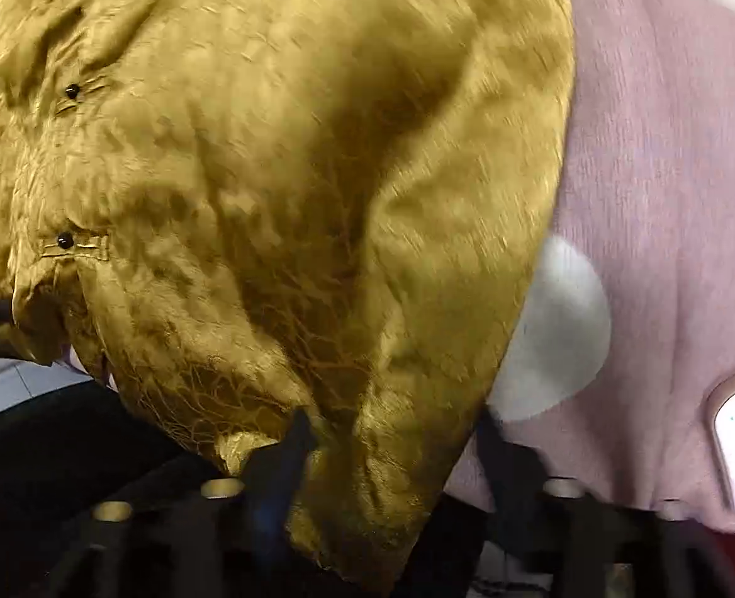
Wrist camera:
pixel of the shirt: <266, 157>
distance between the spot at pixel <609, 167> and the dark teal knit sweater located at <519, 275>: Not visible.
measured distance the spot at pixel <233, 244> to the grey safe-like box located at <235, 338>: No grey safe-like box in this image.
